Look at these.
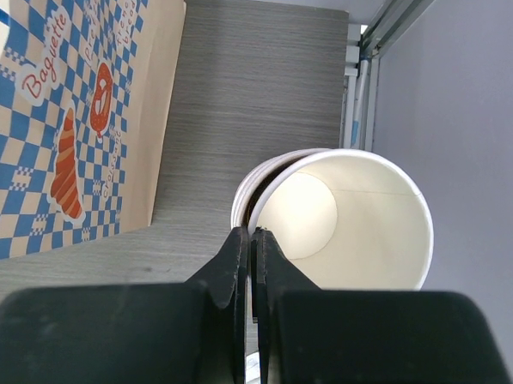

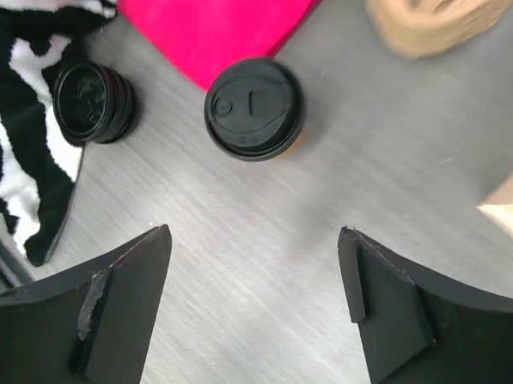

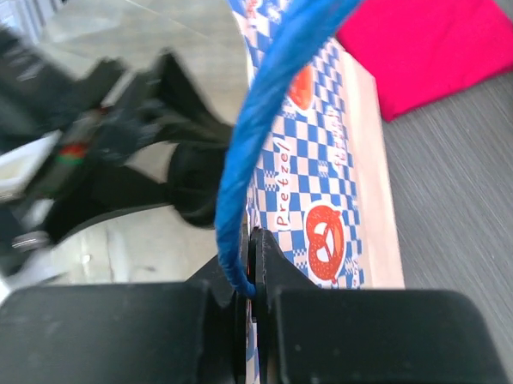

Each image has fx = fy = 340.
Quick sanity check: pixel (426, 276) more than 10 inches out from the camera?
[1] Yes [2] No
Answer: 1
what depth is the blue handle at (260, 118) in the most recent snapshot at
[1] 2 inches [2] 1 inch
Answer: 1
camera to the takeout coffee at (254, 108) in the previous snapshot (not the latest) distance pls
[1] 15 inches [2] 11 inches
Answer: 2
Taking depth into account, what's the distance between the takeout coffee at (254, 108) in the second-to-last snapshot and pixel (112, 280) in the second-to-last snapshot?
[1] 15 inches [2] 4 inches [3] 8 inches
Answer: 3
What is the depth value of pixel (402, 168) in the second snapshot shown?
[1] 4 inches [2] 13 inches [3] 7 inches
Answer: 2
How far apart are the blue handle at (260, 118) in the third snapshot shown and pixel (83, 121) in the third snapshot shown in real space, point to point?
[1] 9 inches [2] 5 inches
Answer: 2
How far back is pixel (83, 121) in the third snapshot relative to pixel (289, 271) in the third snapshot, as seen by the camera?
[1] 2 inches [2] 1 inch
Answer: 1
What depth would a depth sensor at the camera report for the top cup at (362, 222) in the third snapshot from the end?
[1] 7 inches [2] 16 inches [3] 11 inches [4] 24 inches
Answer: 1
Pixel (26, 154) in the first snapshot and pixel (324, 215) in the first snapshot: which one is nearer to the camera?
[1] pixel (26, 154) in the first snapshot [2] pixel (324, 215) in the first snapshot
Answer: 1
